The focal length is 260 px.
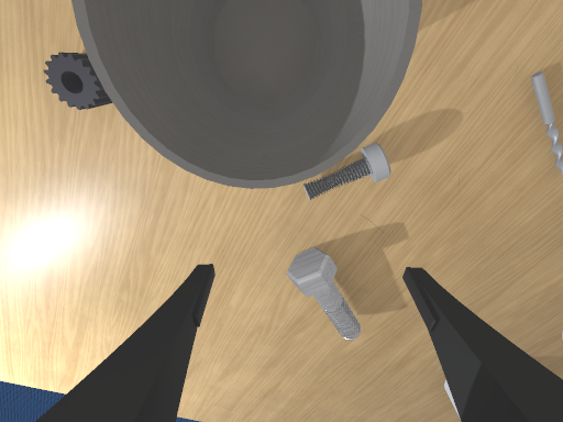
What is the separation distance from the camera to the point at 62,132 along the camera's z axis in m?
0.158

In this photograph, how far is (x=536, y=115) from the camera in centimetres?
15.5

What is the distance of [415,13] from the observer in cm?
6.2

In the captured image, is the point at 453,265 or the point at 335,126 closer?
the point at 335,126

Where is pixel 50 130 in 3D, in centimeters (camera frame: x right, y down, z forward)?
(-14.2, -4.9, 15.7)

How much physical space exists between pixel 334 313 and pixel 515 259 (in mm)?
155

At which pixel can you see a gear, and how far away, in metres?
(72, 82), 0.131 metres

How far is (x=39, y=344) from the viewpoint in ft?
0.873

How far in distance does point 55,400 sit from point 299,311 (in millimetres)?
2252

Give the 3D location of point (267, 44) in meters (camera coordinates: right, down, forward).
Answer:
(-0.007, -0.086, 0.132)

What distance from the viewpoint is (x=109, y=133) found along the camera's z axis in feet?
0.520

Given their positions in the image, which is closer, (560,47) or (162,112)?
(162,112)

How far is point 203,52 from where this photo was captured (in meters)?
0.122

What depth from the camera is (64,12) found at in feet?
0.422

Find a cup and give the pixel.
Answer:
[251,78]

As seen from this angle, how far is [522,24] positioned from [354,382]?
0.351 meters

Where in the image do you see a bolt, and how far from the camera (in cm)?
(355, 170), 15.4 cm

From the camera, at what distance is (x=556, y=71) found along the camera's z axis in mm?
143

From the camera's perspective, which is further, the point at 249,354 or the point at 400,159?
the point at 249,354

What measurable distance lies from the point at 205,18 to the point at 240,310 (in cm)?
22.0
